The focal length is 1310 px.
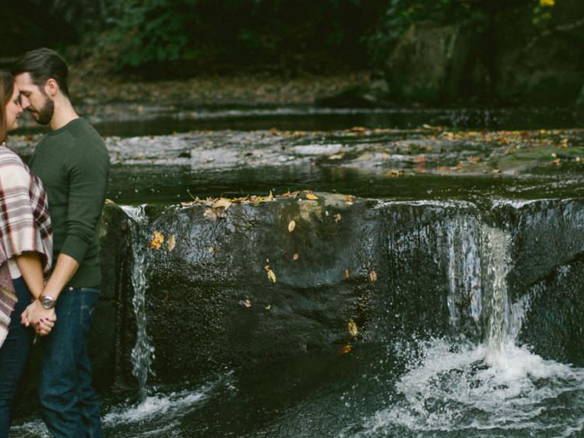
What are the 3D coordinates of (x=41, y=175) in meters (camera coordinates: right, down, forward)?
(-0.99, -0.17, 5.12)

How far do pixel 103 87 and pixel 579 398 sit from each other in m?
16.4

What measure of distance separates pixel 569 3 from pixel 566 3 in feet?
0.13

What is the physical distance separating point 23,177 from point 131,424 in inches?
99.8

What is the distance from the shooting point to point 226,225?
7.86m

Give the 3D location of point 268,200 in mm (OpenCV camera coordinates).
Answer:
(-144, -115, 7941)

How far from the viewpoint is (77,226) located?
499 cm

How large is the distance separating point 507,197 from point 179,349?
223cm

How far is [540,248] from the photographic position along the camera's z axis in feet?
25.9

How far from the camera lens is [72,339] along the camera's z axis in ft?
17.0

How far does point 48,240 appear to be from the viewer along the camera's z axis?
5.09 metres

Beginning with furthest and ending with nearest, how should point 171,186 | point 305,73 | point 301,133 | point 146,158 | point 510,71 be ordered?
point 305,73 > point 510,71 > point 301,133 > point 146,158 > point 171,186

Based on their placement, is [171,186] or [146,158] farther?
[146,158]

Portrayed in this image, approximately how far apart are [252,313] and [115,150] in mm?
4841

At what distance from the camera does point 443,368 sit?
300 inches

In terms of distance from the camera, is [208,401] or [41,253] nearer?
[41,253]

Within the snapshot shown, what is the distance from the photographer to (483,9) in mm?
17964

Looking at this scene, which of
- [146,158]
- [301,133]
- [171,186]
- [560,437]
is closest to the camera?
[560,437]

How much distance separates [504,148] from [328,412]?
4.59 metres

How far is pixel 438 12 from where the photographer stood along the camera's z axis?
18.4m

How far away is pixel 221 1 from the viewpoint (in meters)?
23.5

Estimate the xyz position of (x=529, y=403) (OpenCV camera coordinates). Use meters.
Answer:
(1.29, 1.00, 7.23)

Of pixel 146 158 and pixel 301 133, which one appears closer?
pixel 146 158
